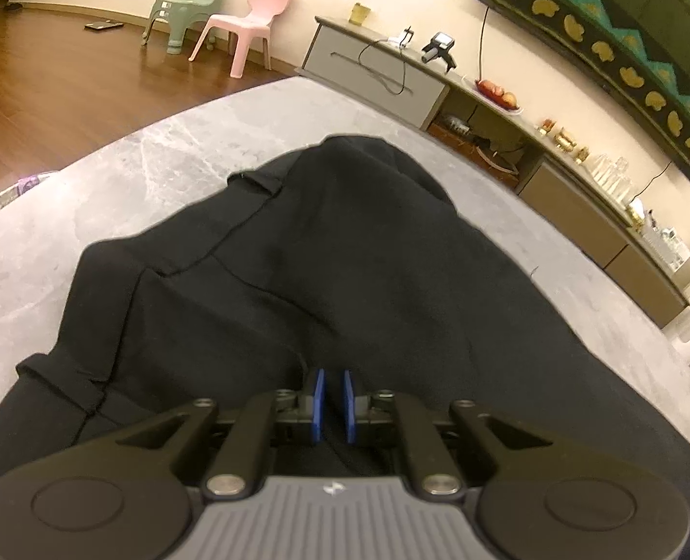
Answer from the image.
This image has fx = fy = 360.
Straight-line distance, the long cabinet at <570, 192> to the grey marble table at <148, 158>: 5.1 ft.
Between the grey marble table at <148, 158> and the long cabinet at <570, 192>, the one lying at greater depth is the long cabinet.
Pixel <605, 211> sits 4.3 ft from the camera.
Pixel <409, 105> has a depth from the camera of 4.6 ft.
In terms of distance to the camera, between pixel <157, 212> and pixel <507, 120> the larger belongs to pixel <507, 120>.
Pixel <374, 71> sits 4.5 ft from the camera.
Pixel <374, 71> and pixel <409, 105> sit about 0.7 ft from each other.
